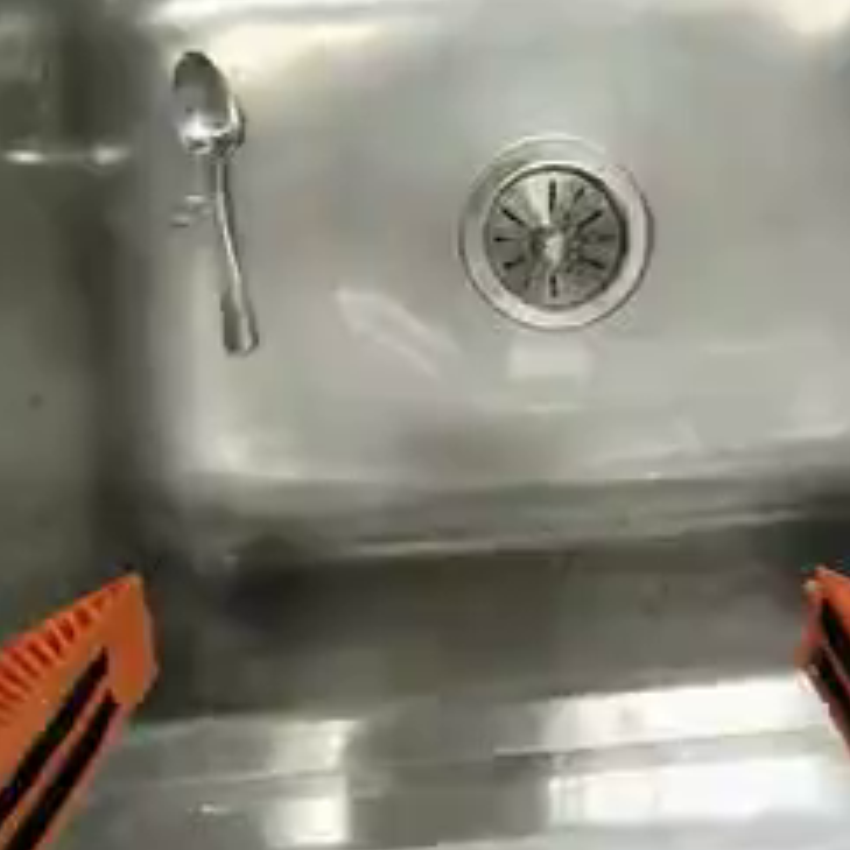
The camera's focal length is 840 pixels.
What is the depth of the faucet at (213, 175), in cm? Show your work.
True size ~ 17.5 cm
Endpoints: (201, 53), (232, 355)
Apparent size = sqrt((232 - 201)**2 + (355 - 53)**2) = 304 px
Depth = focal length * true size / apparent size = 840 * 17.5 / 304 = 48.4 cm
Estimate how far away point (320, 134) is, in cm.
48.5
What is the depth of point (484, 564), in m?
0.443
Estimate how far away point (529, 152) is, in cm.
47.6
